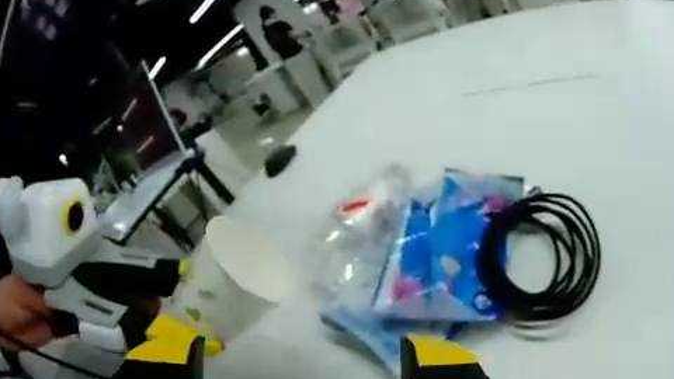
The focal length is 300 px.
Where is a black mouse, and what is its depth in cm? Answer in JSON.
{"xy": [278, 159], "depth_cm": 64.3}
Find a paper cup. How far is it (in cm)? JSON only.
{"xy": [242, 275], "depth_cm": 16.1}
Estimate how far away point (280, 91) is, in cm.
387.9
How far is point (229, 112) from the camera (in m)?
4.980
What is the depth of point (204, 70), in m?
4.785
